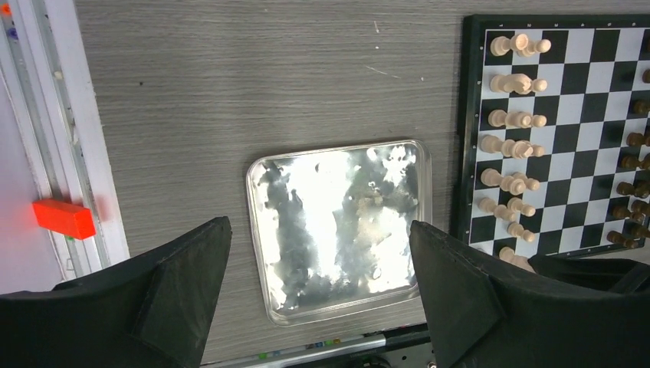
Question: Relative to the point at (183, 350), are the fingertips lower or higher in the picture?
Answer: Higher.

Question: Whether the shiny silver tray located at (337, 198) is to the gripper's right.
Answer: Yes.

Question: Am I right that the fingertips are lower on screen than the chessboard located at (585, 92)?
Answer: Yes.

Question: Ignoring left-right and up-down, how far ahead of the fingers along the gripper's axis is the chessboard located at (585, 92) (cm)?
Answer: 22.0

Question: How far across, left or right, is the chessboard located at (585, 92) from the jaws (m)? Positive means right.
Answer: 0.285

